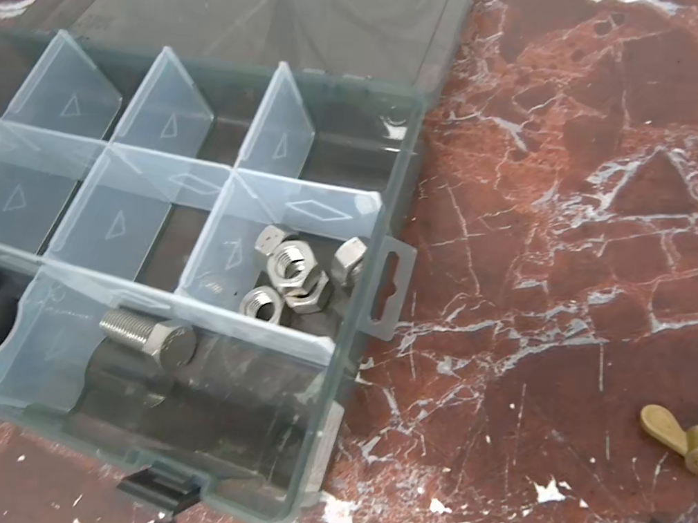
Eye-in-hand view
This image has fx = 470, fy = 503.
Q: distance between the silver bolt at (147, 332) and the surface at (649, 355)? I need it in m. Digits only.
0.249
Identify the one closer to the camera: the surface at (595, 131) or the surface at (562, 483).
surface at (562, 483)
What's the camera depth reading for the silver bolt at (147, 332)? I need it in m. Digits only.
0.253
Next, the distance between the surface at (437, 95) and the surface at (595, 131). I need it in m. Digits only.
0.094
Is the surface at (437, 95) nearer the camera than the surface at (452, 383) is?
No
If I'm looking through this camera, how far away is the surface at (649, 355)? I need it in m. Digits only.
0.206
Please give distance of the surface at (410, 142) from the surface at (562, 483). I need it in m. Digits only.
0.163
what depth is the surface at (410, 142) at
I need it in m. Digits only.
0.228
